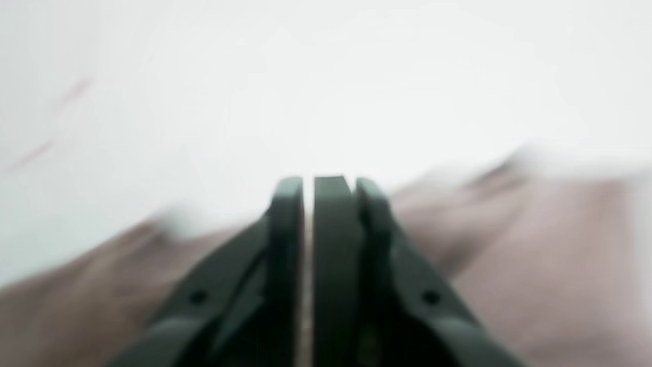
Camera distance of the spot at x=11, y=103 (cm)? 28.6 cm
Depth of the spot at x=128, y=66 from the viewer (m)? 0.285 m
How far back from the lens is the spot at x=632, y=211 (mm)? 189 mm
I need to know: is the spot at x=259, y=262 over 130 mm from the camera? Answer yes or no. no
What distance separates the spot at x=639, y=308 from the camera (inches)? 6.7 in
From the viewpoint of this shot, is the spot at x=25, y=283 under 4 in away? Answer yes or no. no
